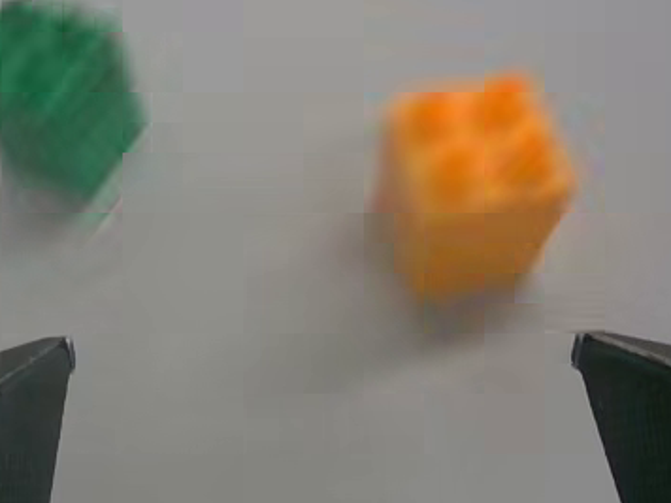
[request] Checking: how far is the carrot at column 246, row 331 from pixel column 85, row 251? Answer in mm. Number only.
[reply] not found
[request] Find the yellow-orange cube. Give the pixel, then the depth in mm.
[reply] column 474, row 183, 157 mm
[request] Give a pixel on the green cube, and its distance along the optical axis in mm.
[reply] column 51, row 91, 165 mm
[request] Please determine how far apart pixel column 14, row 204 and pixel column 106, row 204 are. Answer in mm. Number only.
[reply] 27
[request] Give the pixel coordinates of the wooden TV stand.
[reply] not in this picture
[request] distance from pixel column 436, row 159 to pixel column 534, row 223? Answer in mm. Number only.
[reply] 25
